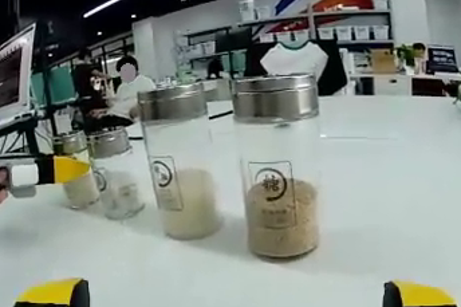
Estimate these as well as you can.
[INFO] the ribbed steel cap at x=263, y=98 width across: 2.5 cm.
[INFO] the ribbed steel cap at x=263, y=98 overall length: 5.0 cm.
